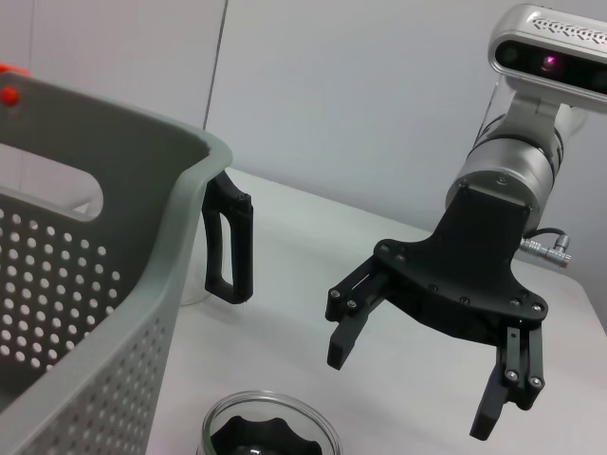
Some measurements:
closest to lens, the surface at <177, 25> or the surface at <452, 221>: the surface at <452, 221>
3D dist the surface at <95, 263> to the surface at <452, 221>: 7.7 inches
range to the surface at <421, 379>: 18.6 inches
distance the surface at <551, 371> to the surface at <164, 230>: 18.4 inches
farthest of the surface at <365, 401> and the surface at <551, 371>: the surface at <551, 371>
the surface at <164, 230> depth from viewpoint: 7.7 inches
